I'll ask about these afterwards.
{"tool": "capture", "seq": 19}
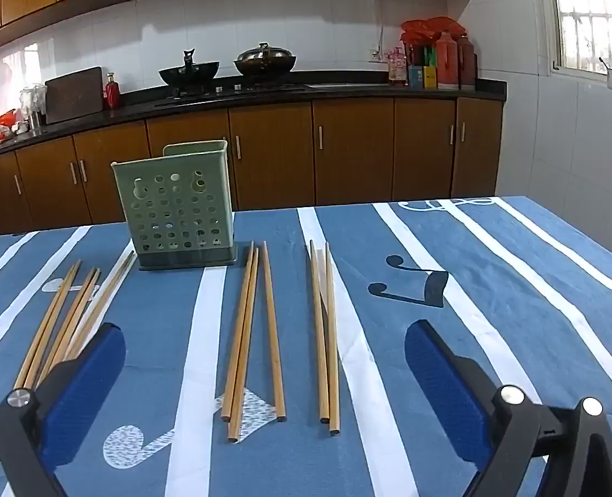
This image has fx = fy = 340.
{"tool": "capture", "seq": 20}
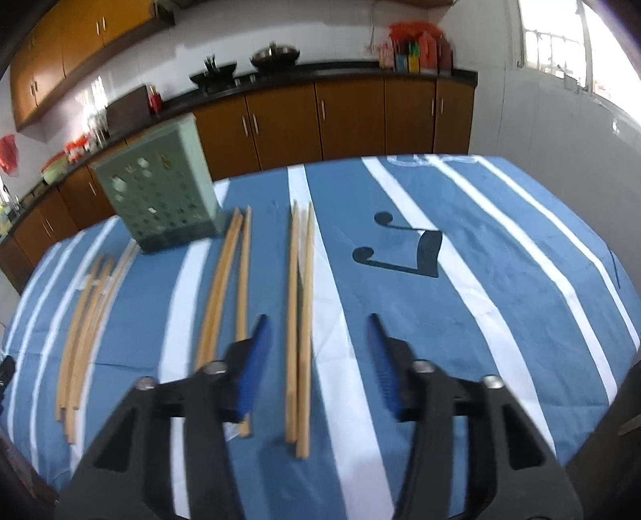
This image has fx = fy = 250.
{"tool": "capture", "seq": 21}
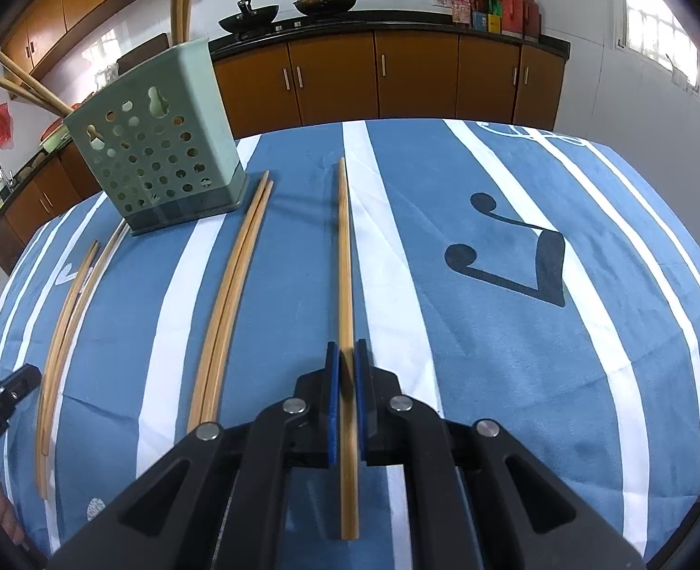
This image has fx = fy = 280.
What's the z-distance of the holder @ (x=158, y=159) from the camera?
162mm
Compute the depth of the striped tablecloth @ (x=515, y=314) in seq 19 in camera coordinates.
306mm
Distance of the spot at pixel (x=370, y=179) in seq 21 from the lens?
222mm
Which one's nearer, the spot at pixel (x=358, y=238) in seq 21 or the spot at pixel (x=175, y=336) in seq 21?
The spot at pixel (x=175, y=336) in seq 21
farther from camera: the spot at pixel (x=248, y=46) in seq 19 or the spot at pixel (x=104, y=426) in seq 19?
The spot at pixel (x=248, y=46) in seq 19
